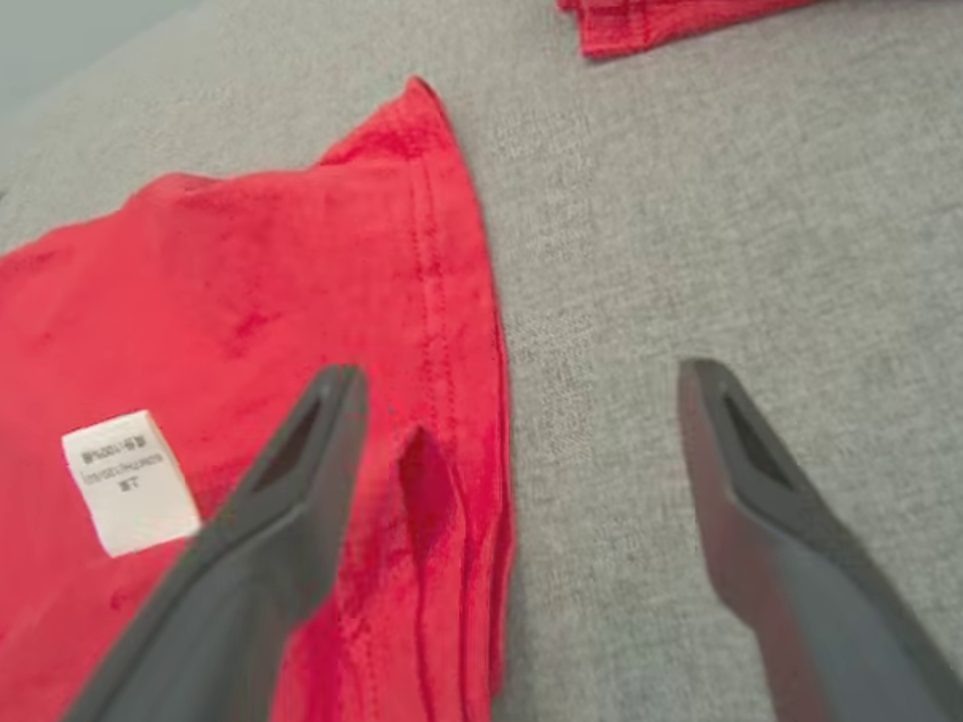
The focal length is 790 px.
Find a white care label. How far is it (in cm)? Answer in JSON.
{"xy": [118, 458], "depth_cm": 17.8}
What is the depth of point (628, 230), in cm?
18.6
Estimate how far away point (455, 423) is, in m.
0.176
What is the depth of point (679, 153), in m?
0.191
